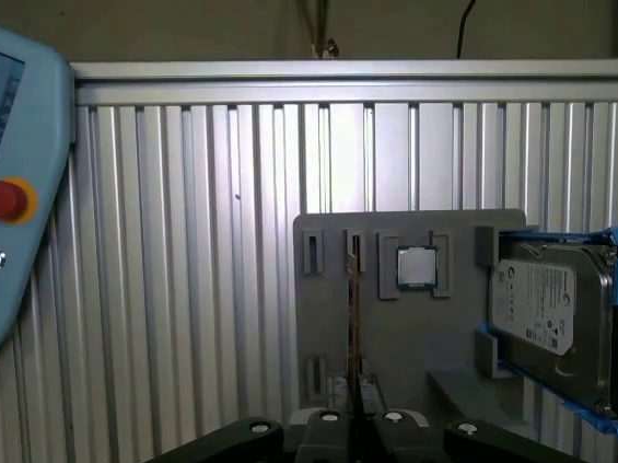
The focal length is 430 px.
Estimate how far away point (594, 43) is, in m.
1.09
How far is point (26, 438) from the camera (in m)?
0.39
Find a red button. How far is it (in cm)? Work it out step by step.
Pixel: (2, 199)
Edges: (2, 181), (2, 219)
Apparent size = 219 - 181 = 38 px
Physical size ≈ 2.8 cm
Depth = focal length · physical size / apparent size = 430 · 2.8 / 38 = 31.7 cm
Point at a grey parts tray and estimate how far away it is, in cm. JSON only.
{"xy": [418, 333], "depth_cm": 38.4}
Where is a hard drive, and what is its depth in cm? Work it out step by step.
Pixel: (566, 331)
Edges: (557, 392), (572, 240)
Apparent size = √((572 - 557)² + (392 - 240)²) = 153 px
Physical size ≈ 10.2 cm
Depth = focal length · physical size / apparent size = 430 · 10.2 / 153 = 28.7 cm
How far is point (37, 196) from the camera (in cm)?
33.8
